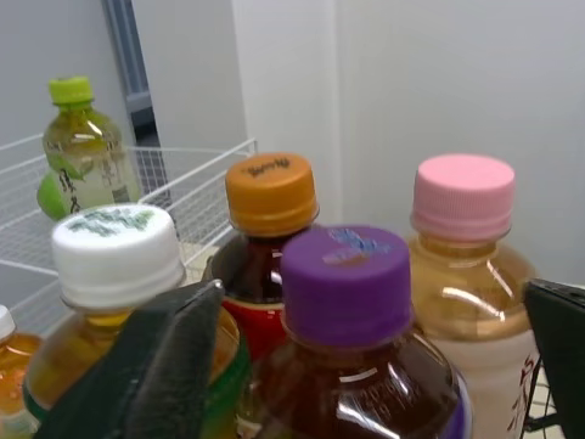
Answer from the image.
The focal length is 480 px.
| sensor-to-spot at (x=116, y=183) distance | 41.9 centimetres. |
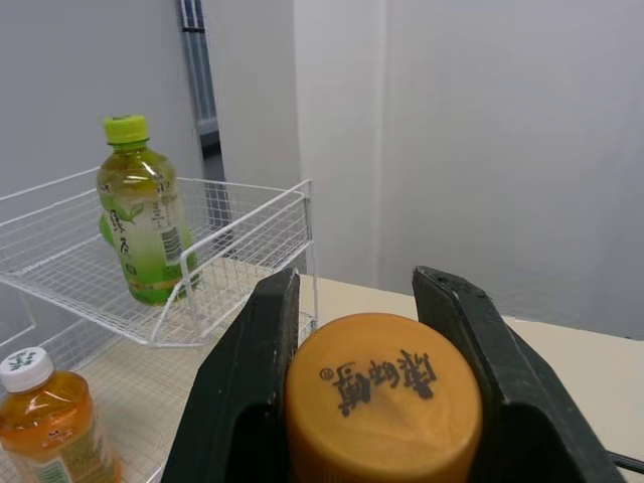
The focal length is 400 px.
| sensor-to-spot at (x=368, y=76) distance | 95.1 centimetres. |
